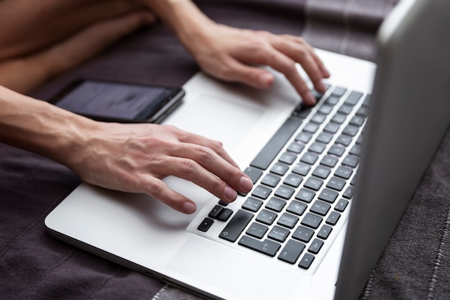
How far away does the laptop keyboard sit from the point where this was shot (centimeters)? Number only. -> 76.4
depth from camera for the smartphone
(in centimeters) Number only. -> 87.3
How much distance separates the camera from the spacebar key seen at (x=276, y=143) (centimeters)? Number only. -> 81.0
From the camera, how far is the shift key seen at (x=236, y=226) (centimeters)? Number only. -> 72.3
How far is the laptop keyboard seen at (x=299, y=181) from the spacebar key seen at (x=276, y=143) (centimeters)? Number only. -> 6.1
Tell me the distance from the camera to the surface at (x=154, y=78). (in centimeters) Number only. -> 93.5
